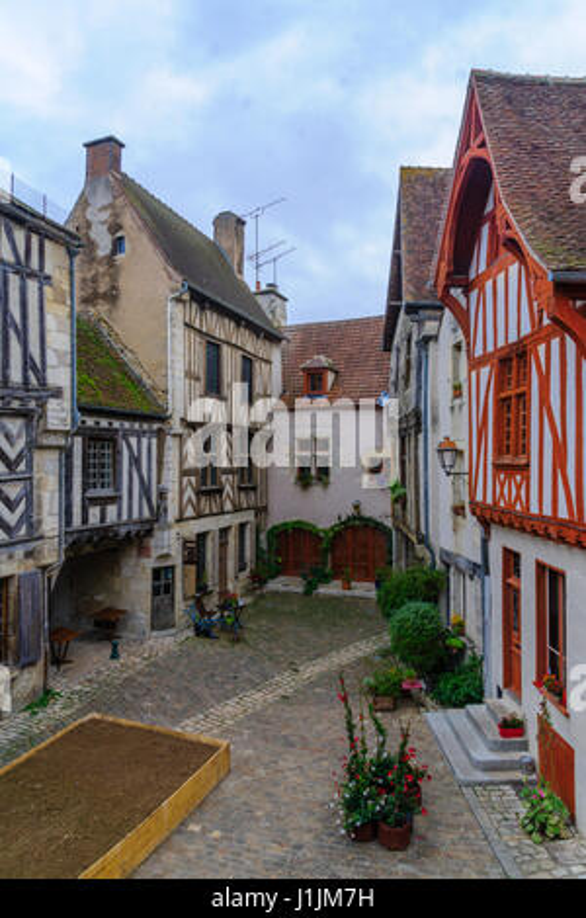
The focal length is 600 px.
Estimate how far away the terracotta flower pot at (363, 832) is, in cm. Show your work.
Endpoints: (347, 833), (376, 833)
Real size ≈ 27.2 cm
Apparent size = 376 − 347 = 29 px
Distance from the camera = focal length × real size ÷ apparent size = 600 × 27.2 ÷ 29 = 562.8 cm
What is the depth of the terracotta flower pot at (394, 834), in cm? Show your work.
Endpoints: (376, 836), (412, 836)
Real size ≈ 32.5 cm
Apparent size = 412 − 376 = 36 px
Distance from the camera = focal length × real size ÷ apparent size = 600 × 32.5 ÷ 36 = 541.7 cm
